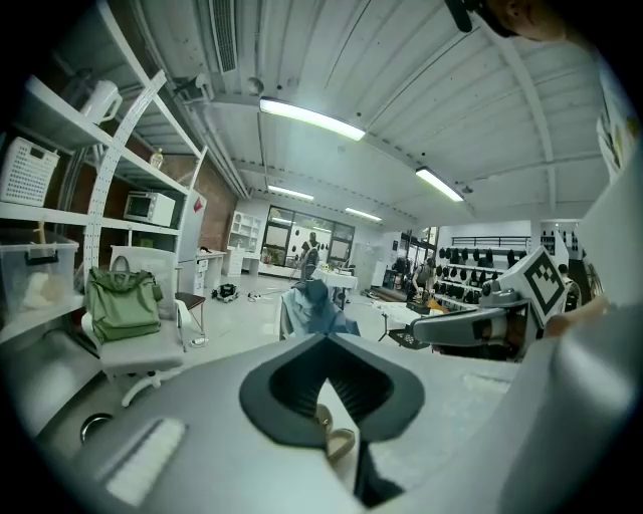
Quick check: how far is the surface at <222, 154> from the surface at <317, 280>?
9.4 ft.
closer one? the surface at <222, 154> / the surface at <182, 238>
The surface at <182, 238>.
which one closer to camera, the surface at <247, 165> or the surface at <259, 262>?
The surface at <247, 165>.
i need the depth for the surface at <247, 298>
8.3 ft.
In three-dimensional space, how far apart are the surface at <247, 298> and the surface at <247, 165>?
9.5 ft.
